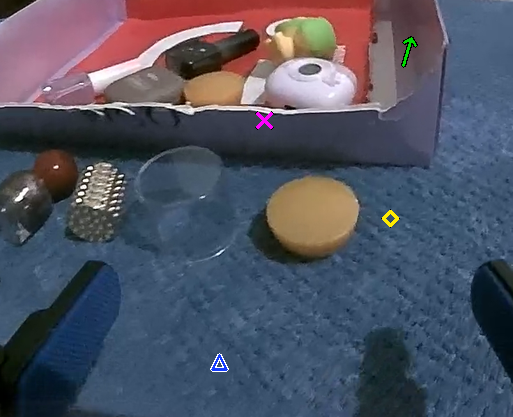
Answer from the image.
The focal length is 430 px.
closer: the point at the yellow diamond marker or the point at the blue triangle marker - The point at the blue triangle marker.
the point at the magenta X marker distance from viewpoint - 194 millimetres.
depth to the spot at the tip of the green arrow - 302 millimetres.
